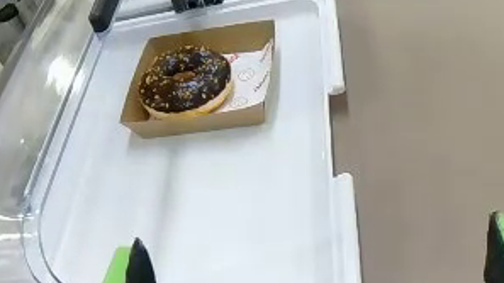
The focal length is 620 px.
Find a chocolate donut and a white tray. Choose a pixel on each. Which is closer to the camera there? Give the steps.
Chocolate donut: pixel (187, 80), depth: about 58.8 cm
White tray: pixel (240, 214), depth: about 48.4 cm
Depths: 48.4 < 58.8
Closer to the camera: white tray
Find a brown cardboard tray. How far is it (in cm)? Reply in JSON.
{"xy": [255, 36], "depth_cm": 63.5}
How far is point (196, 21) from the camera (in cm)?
68.1
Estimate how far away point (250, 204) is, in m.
0.489
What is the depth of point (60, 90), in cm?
36.6
